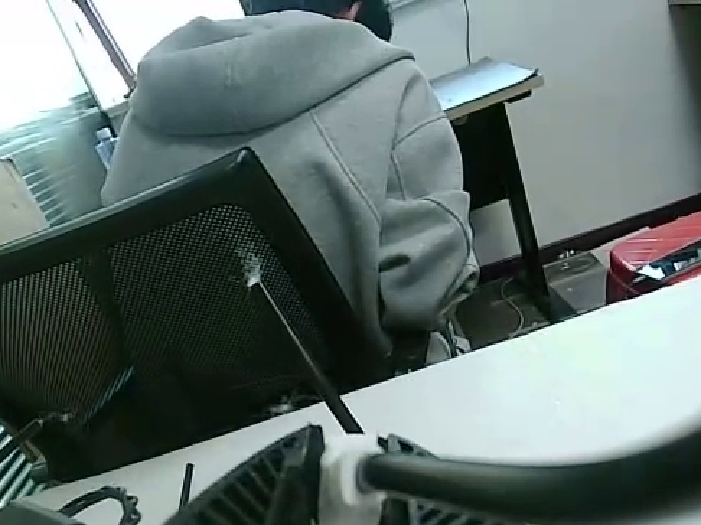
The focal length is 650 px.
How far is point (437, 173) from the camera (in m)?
0.623
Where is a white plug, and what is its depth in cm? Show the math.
Position in the image: (341, 505)
Endpoints: (320, 496), (384, 501)
Span in the image = √((384 − 320)² + (501 − 496)²) = 64 px
Actual span ≈ 1.2 cm
Depth = focal length × actual span ÷ span in the image = 650 × 1.2 ÷ 64 = 12.2 cm
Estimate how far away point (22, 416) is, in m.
0.650
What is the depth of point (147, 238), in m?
0.507
